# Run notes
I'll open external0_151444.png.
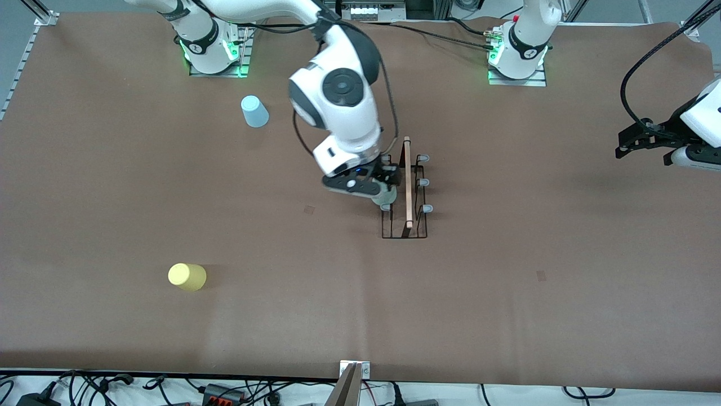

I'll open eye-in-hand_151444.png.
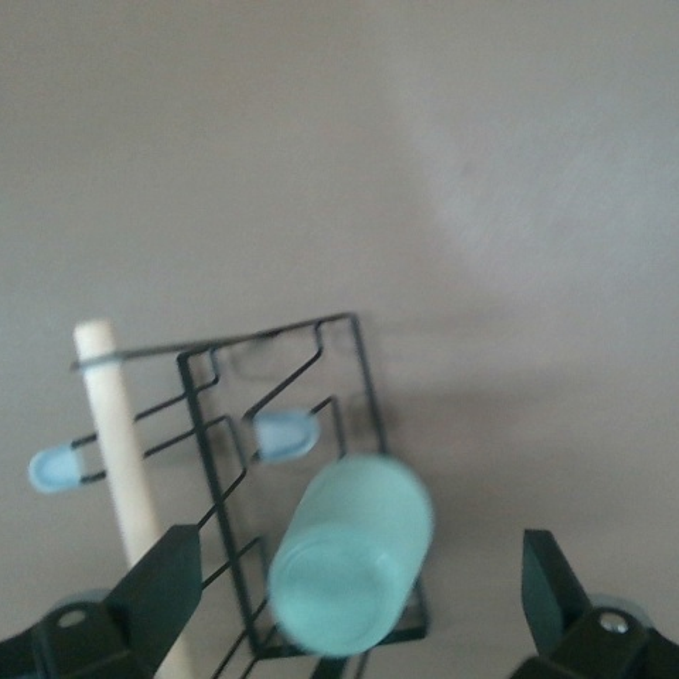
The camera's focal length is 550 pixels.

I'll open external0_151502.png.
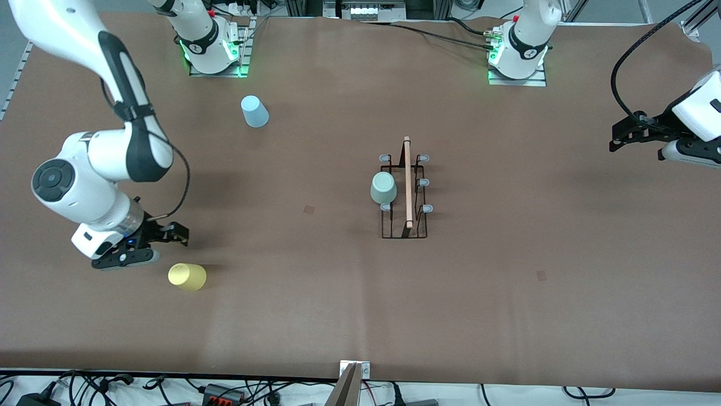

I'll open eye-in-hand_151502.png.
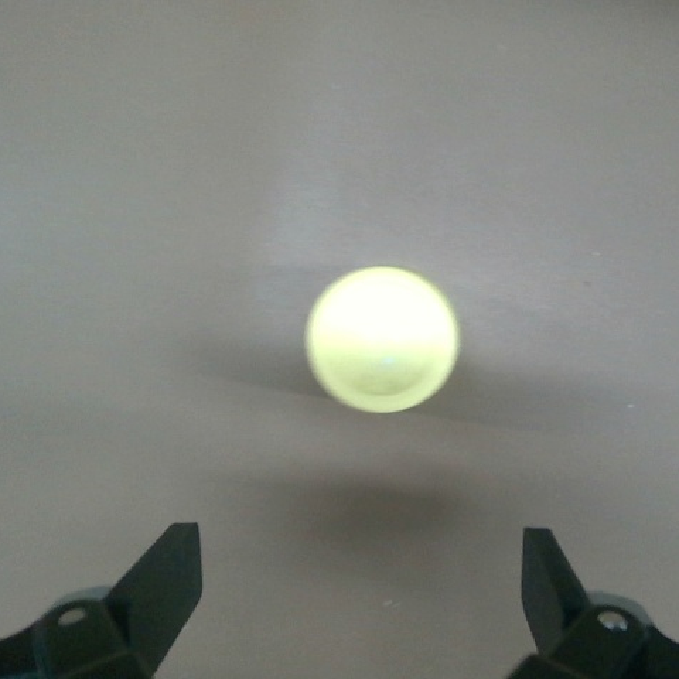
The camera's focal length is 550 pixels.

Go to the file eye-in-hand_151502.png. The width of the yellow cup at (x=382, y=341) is sixty millimetres.
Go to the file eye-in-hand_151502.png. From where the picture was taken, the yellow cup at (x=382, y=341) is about two hundred six millimetres away.
